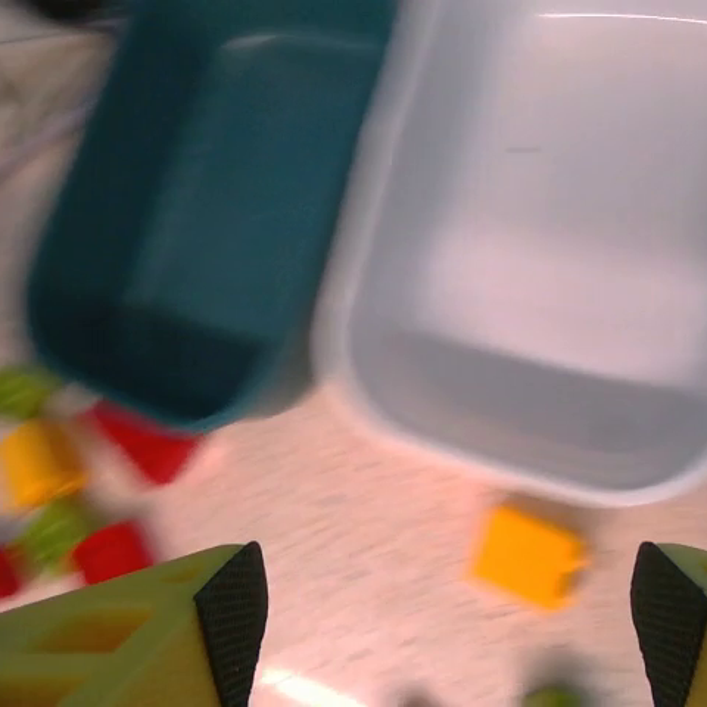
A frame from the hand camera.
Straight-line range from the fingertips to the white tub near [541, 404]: 18.4 centimetres.
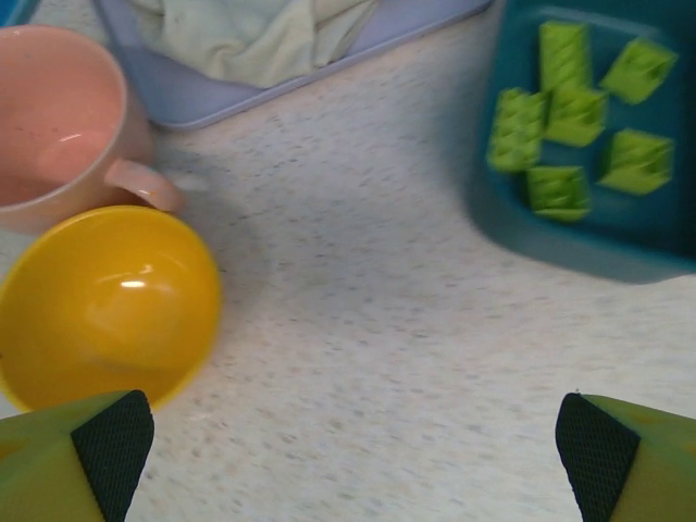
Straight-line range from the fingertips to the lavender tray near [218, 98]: 28.3 centimetres.
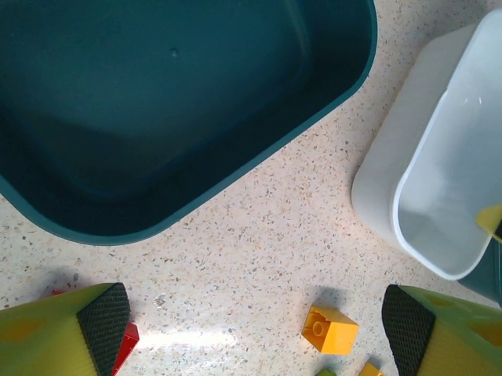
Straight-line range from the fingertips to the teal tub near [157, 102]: 16.8 centimetres.
